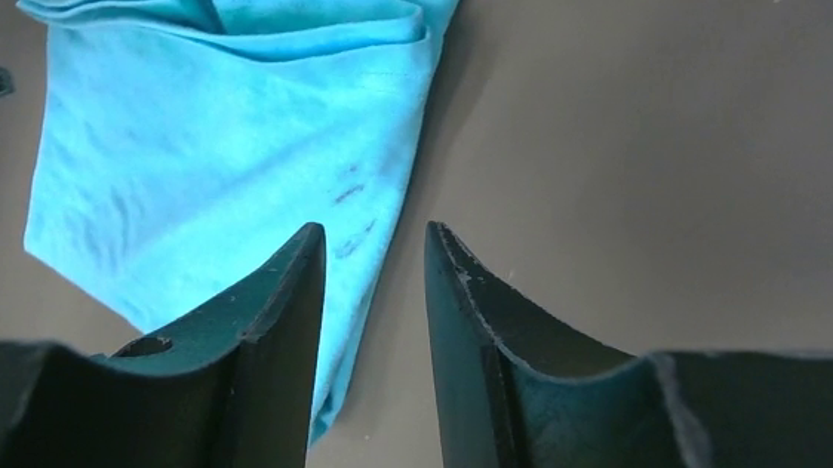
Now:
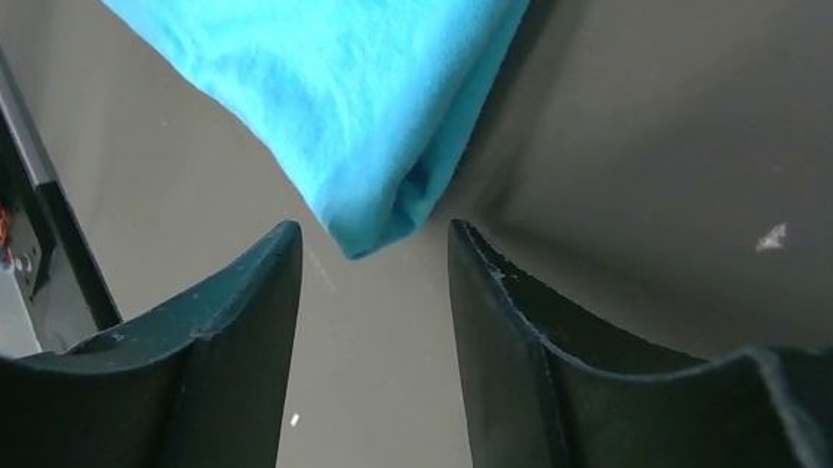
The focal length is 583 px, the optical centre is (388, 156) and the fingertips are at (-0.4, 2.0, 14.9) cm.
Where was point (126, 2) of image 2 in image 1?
[85, 284]
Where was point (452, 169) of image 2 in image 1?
[344, 394]
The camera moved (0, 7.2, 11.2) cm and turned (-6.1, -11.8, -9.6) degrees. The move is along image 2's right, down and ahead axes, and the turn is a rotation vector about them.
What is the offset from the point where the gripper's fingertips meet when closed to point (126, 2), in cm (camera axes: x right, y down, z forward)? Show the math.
Match in image 1: (85, 284)
Lens distortion: small
Corrected for the turn = (85, 284) rotated by (6.1, 11.8, 9.6) degrees = (217, 175)
Parallax in y = 175 - 2 = 173 px
Pixels from centre = 175 - 156 = 19 px
Depth = (focal length · move down - pixels from centre · move ahead) / parallax = (583 · 7.2 - 19 · 11.2) / 173 = (4197.6 - 212.8) / 173 = 3984.8 / 173 = 23.0 cm
Right of the camera ≈ -10.5 cm
Down from the camera ≈ -6.2 cm
From the fingertips = (right, down, depth) - fingertips = (-10.5, -6.2, 23.0) - (-0.4, 2.0, 14.9) = (-10.1, -8.2, 8.1) cm
Would closing now pinch that exact spot? no
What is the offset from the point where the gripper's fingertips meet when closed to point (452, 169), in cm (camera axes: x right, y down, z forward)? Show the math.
Match in image 1: (344, 394)
Lens distortion: small
Corrected for the turn = (344, 394) rotated by (6.1, 11.8, 9.6) degrees = (431, 324)
Parallax in y = 324 - 169 = 155 px
Pixels from centre = 324 - 156 = 168 px
Depth = (focal length · move down - pixels from centre · move ahead) / parallax = (583 · 7.2 - 168 · 11.2) / 155 = (4197.6 - 1881.6) / 155 = 2316 / 155 = 14.9 cm
Right of the camera = (x - centre x) · depth / focal length = (452 - 388) · 14.9 / 583 = 1.6 cm
Down from the camera = (y - centre y) · depth / focal length = (169 - 156) · 14.9 / 583 = 0.3 cm
From the fingertips = (right, down, depth) - fingertips = (1.6, 0.3, 14.9) - (-0.4, 2.0, 14.9) = (2.0, -1.7, 0.0) cm
Would closing now pinch that exact spot? maybe
